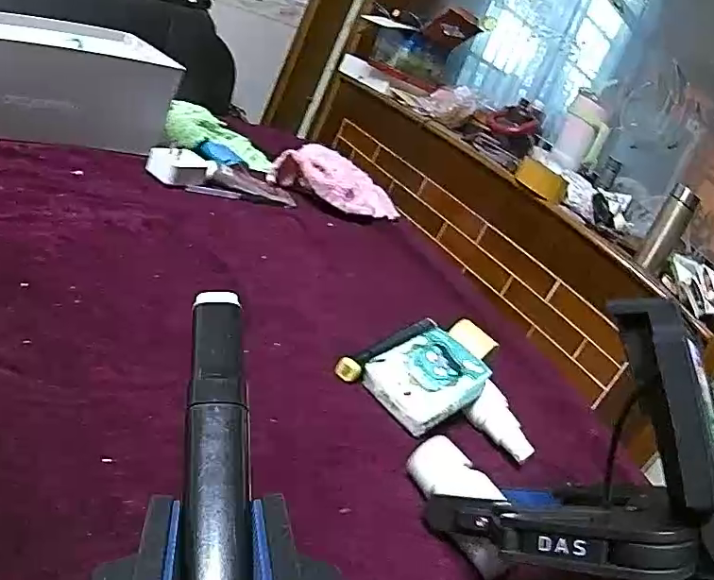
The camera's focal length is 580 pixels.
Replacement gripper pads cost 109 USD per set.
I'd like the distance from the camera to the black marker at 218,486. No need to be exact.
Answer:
11 centimeters
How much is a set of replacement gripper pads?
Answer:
109 USD per set
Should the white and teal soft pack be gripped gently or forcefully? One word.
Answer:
Gently
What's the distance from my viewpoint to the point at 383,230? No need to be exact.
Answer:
65 centimeters
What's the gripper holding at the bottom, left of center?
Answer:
A black marker-like cylinder with a white end
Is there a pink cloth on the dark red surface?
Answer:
Yes, a crumpled pink cloth is lying near the far edge.
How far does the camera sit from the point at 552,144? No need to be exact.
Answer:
128 centimeters
